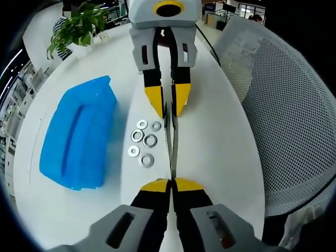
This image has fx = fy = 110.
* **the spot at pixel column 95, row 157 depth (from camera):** 11.8 centimeters.
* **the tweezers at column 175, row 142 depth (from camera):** 14.6 centimeters.
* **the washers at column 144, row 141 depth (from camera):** 14.8 centimeters.
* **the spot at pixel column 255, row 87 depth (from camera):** 17.3 centimeters.
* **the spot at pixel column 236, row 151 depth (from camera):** 13.2 centimeters.
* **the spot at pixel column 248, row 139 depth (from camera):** 13.8 centimeters.
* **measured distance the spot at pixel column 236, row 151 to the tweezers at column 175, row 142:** 8.5 centimeters.
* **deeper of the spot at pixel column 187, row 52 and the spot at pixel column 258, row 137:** The spot at pixel column 258, row 137.
